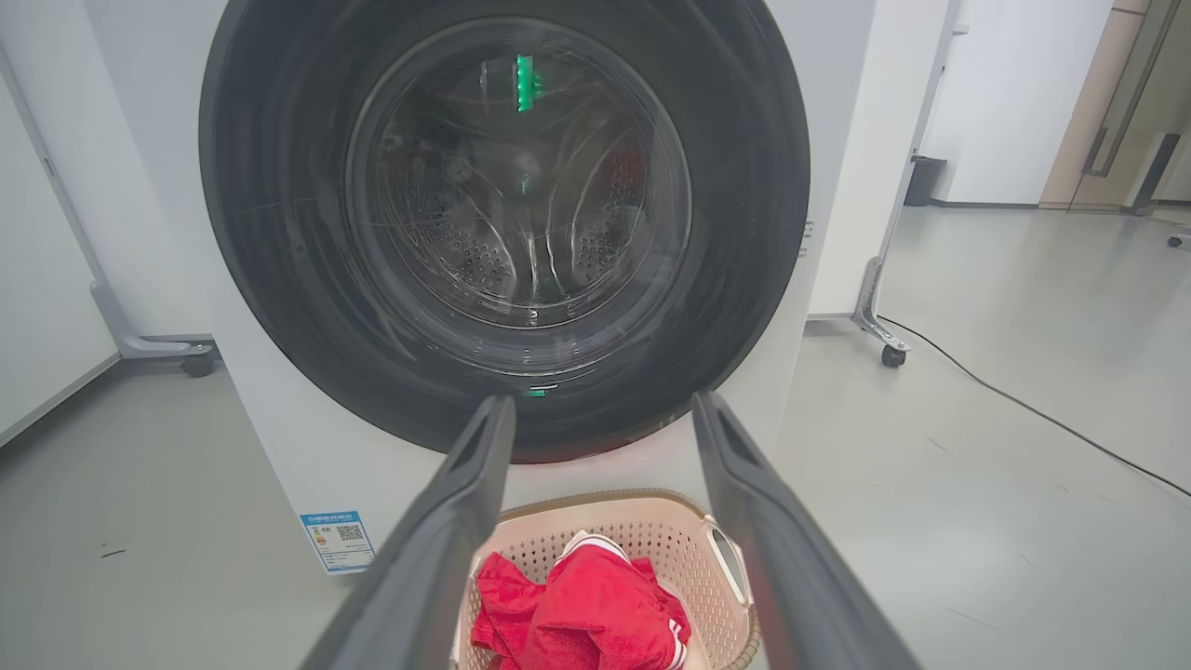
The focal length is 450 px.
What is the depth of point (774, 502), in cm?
6.9
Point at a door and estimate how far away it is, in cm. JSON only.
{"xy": [506, 215], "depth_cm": 42.8}
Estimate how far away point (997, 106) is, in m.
2.451
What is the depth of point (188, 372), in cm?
101.7
